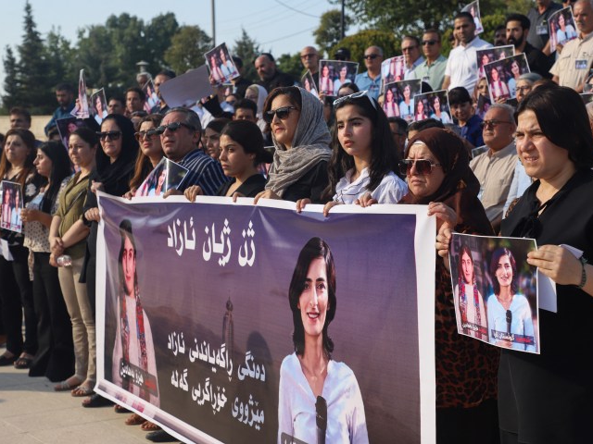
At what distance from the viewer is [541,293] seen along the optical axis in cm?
280

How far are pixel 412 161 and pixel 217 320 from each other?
6.50ft

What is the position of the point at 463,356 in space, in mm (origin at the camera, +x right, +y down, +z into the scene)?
(708, 571, 3593)

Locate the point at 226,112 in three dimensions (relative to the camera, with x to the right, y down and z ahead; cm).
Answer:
(-80, -125, 973)

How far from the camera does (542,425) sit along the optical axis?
2.93 meters

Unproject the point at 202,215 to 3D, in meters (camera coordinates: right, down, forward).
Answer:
(-0.59, -0.04, 5.38)

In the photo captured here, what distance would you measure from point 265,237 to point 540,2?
7.71m

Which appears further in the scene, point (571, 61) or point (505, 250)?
point (571, 61)

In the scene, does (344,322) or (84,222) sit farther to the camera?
(84,222)

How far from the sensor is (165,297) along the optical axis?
18.9 feet

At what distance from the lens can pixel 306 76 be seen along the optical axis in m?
11.5

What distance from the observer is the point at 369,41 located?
94.9 ft

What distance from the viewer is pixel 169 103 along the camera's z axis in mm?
8451

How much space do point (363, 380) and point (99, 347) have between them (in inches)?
142

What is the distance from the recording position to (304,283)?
4.28m

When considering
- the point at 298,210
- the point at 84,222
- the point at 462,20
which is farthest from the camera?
the point at 462,20

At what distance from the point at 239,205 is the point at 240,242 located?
222 mm

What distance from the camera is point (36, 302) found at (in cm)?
803

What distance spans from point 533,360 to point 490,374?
72cm

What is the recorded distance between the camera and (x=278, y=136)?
5250 millimetres

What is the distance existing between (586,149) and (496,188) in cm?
303

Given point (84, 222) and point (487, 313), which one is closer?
point (487, 313)

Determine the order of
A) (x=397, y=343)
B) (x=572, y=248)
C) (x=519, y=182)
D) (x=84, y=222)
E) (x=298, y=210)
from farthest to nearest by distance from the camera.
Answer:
(x=84, y=222), (x=519, y=182), (x=298, y=210), (x=397, y=343), (x=572, y=248)
